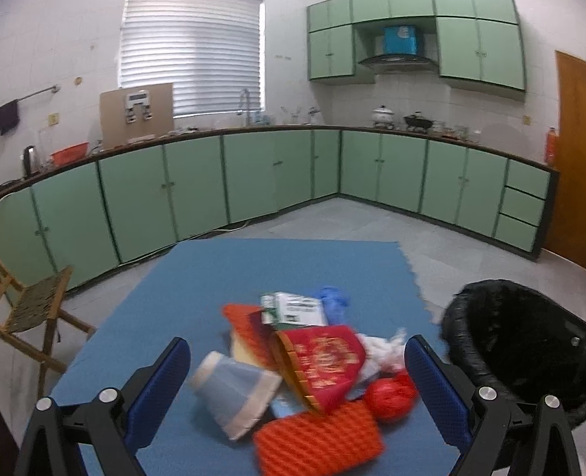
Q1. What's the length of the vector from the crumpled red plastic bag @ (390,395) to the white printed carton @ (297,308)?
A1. Roughly 14.9 centimetres.

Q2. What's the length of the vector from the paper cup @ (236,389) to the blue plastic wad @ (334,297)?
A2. Roughly 16.5 centimetres.

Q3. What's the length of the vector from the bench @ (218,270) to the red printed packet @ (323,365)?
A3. Roughly 34.8 centimetres.

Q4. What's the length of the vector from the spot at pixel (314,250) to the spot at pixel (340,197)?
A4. Roughly 235.5 centimetres.

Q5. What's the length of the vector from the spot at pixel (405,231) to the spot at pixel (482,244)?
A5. Roughly 69.8 centimetres.

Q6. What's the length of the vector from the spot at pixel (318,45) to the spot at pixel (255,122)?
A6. Roughly 122.6 centimetres.

